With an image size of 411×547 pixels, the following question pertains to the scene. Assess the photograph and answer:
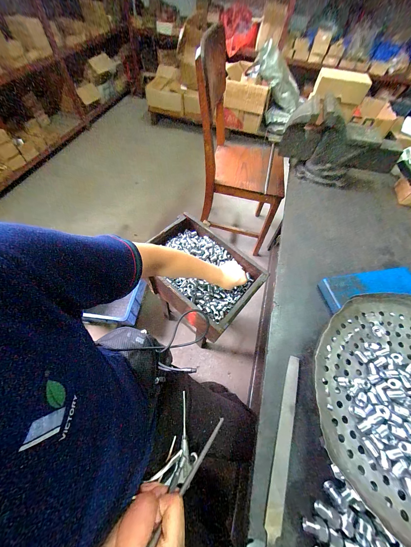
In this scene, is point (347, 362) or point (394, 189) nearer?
point (347, 362)

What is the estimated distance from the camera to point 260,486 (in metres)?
0.313

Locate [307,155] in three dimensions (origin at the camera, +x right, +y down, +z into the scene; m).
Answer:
(0.378, -0.436, 0.723)

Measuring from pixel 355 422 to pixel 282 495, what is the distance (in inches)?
6.37

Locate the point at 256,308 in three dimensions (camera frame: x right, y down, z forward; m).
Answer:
(0.274, 0.188, 1.048)

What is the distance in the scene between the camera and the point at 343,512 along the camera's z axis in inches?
11.33

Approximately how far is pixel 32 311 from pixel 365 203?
3.026 feet

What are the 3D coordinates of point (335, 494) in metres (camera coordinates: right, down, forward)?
(0.198, 0.337, 0.298)

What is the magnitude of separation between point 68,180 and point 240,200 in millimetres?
1111

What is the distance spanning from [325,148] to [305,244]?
0.378 m

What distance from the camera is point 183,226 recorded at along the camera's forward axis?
66.6cm

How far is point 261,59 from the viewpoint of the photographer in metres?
1.596

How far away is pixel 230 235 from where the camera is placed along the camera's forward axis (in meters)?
1.220

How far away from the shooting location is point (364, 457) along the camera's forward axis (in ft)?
0.970

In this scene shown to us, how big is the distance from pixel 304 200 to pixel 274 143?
26.0cm

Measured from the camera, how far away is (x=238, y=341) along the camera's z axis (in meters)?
0.974

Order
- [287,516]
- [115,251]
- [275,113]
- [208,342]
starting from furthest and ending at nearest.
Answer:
[275,113], [208,342], [287,516], [115,251]

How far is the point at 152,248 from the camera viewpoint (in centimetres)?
34.9

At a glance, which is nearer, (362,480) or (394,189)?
(362,480)

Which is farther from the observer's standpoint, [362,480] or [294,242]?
[294,242]

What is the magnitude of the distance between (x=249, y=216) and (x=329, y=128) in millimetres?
841

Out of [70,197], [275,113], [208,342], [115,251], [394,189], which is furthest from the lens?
[275,113]

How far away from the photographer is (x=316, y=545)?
0.912 feet
